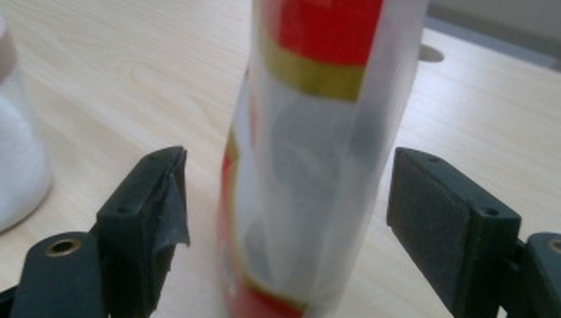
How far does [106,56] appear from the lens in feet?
1.055

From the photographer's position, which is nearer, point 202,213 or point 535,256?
point 535,256

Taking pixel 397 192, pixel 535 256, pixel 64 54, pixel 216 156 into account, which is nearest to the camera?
pixel 535 256

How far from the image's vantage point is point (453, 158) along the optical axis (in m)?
0.275

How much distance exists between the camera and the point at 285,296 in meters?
0.111

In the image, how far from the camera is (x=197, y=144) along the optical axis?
0.819ft

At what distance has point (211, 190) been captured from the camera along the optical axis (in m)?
0.220

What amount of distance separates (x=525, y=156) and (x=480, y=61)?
156mm

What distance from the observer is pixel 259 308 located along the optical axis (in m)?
0.121

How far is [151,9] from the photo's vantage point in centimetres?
40.5

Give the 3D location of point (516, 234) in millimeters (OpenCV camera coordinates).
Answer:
(43, 14, 72)

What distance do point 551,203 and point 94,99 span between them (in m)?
0.323

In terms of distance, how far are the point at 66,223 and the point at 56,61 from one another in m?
0.184

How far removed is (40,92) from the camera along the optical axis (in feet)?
0.888

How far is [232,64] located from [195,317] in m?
0.230

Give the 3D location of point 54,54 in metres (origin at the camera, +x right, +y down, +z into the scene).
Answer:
(-0.200, -0.092, 0.313)

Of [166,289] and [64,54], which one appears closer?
[166,289]

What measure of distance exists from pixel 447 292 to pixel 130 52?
327mm

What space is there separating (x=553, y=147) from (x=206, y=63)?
28.8cm

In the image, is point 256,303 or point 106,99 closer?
point 256,303

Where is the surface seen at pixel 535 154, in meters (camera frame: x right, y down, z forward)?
(0.188, -0.003, 0.291)

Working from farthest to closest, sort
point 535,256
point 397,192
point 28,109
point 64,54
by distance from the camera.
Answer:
1. point 64,54
2. point 28,109
3. point 397,192
4. point 535,256

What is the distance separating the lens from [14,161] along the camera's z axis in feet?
0.541
